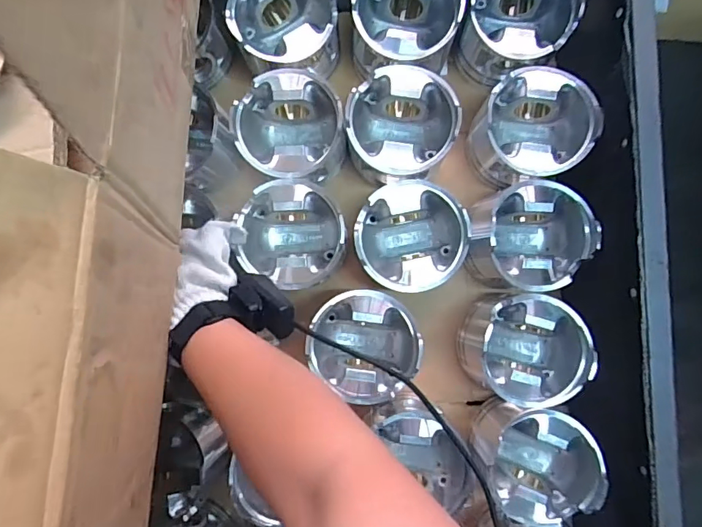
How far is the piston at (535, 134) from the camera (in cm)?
52.6
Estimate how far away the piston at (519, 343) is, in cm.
51.7
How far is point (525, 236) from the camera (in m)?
0.475
